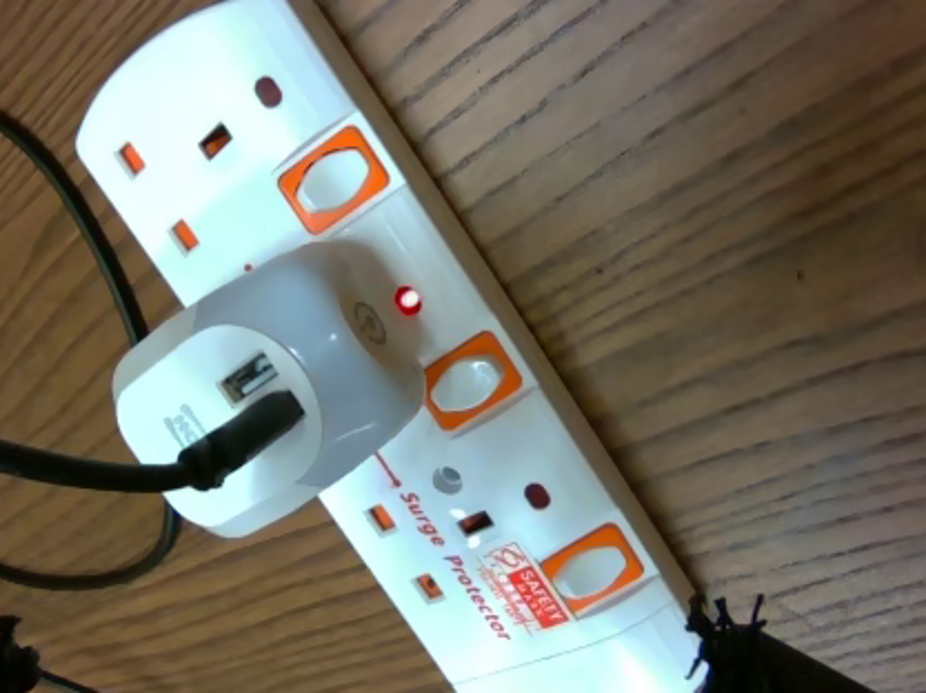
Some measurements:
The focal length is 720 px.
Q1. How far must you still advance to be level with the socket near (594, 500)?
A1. roughly 0.071 m

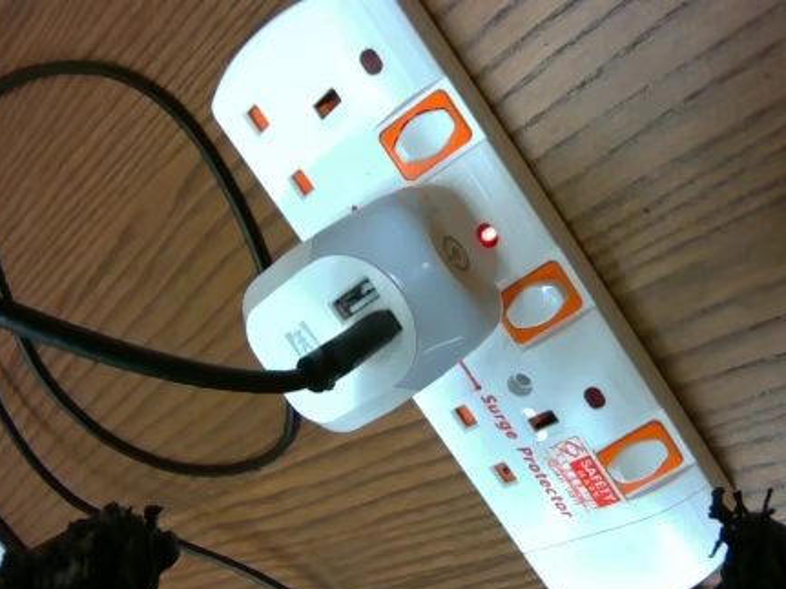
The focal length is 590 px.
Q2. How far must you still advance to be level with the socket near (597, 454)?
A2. roughly 0.070 m

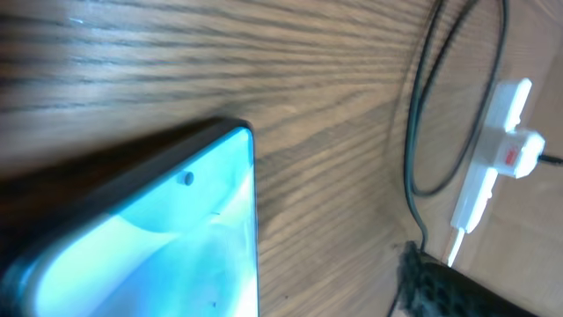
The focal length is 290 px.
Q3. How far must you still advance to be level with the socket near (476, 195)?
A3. roughly 0.246 m

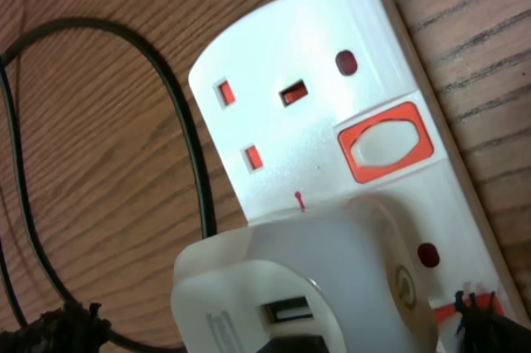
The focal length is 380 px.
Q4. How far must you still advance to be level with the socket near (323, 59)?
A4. roughly 0.035 m

